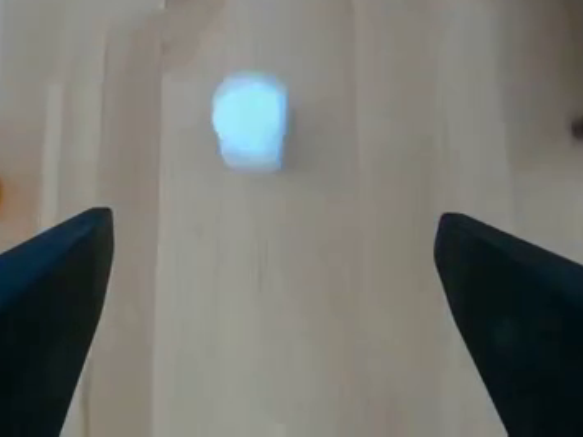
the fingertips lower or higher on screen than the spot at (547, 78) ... lower
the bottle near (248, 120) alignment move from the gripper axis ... 0.1 centimeters to the right, then 3.2 centimeters down
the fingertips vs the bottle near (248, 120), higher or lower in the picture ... lower
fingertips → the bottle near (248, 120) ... 19.0 centimeters
